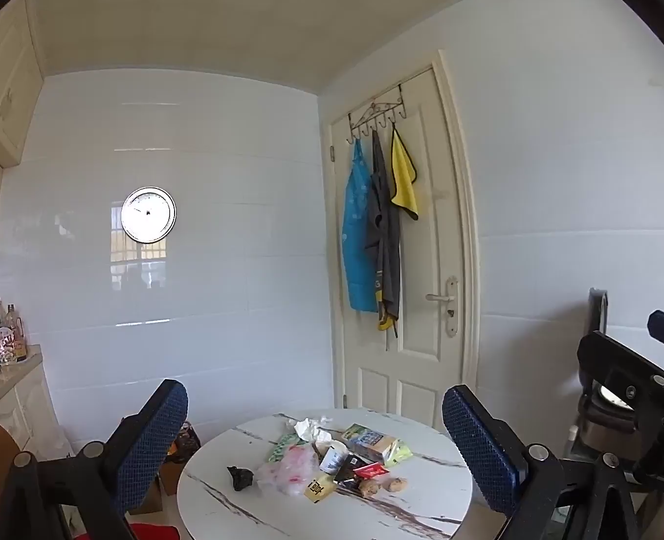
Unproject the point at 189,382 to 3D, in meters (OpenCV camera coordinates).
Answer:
(-0.815, 0.639, 1.539)

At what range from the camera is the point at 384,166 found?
149.8 centimetres

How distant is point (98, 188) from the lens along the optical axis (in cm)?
122.5

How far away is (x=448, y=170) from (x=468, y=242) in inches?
12.84

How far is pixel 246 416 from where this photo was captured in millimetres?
1711

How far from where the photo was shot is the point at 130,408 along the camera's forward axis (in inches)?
52.39

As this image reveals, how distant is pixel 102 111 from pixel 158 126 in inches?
14.60

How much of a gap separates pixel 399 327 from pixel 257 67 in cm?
182.6

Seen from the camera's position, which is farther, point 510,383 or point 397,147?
point 397,147

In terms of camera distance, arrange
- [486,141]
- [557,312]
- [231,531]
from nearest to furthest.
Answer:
[231,531]
[557,312]
[486,141]

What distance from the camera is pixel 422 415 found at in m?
1.338

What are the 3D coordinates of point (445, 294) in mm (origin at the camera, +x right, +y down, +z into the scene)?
(490, 99, 1253)

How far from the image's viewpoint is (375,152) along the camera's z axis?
1.537m

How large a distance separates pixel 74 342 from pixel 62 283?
1.066ft

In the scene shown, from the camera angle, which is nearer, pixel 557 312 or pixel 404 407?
pixel 557 312

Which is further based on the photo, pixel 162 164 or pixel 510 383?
pixel 162 164

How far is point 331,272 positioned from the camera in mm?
2020

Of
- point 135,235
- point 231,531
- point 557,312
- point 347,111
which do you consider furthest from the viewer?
point 347,111

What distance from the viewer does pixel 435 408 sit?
4.164 feet

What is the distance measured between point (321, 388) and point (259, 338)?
22.77 inches

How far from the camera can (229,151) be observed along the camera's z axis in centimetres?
161.7

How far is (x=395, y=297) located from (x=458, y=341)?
392 mm

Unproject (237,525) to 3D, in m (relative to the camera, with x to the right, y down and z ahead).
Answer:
(-0.130, 0.362, 0.308)
